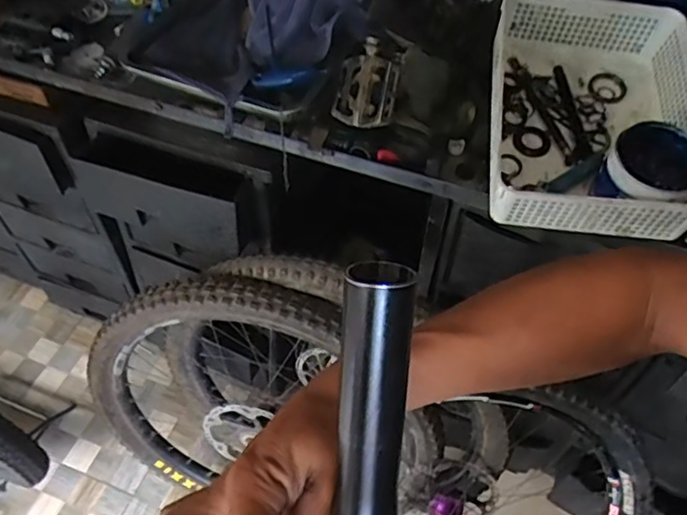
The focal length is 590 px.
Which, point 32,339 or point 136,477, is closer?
point 136,477

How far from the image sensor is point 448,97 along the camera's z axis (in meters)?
0.83

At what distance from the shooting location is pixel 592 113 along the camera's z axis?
2.665 ft

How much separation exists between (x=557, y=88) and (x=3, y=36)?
0.86 metres

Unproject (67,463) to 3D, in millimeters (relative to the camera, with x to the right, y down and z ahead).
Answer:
(-662, 496, 1416)

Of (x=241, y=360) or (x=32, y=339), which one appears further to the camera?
(x=32, y=339)

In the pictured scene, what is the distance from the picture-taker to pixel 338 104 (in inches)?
32.44

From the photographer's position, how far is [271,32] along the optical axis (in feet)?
2.73

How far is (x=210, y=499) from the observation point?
0.30m

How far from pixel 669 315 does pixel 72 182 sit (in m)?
1.04

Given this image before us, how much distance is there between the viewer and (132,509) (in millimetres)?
1361

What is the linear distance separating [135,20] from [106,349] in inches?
22.88

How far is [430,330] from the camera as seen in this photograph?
36.9 cm

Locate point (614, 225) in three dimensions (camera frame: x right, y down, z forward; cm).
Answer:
(31.6, -3.7, 68.9)

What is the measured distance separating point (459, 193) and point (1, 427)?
2.635ft

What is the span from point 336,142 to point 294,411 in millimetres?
563

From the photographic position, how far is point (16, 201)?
1.28 metres

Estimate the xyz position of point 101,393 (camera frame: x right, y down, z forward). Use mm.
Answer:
(-475, 267, 1157)

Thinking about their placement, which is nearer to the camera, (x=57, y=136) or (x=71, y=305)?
(x=57, y=136)

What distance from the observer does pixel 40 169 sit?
3.595 feet

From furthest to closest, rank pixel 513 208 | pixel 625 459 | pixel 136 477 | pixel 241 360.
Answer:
pixel 136 477
pixel 241 360
pixel 625 459
pixel 513 208

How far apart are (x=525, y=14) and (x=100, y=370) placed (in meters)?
0.95

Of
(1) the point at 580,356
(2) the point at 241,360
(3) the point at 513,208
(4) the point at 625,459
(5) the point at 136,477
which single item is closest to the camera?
(1) the point at 580,356
